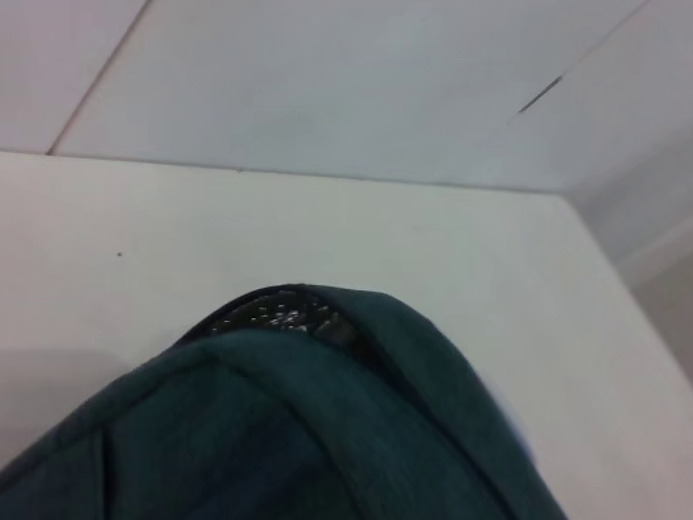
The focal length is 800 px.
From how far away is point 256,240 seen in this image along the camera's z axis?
532mm

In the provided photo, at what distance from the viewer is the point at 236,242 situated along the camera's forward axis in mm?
519

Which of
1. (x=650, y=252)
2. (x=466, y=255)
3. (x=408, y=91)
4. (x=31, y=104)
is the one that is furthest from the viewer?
(x=650, y=252)

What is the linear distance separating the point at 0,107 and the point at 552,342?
0.493m

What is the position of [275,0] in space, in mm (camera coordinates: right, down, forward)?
(-37, -135, 424)

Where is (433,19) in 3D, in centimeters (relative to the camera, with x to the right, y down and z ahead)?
(5.3, -14.8, 49.9)

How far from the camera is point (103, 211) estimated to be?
459 mm

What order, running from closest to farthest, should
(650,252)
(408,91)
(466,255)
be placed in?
(408,91), (466,255), (650,252)

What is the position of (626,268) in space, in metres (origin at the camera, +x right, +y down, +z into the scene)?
(0.476, 0.015, 1.389)

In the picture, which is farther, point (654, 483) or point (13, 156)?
point (654, 483)

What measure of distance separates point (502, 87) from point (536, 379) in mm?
237

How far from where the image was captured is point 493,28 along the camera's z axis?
53.8cm

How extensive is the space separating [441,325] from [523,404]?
9.2 centimetres

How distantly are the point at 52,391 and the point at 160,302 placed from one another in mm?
89

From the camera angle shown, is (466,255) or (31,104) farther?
(466,255)

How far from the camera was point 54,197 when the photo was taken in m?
0.442

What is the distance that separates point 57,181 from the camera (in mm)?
450

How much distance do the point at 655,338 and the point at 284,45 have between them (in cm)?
57.3

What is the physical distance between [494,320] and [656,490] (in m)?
0.206

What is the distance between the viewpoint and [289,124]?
534mm

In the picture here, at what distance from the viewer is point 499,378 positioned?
632 mm

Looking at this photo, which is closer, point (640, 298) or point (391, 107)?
point (391, 107)

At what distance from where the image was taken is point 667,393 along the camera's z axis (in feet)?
2.642
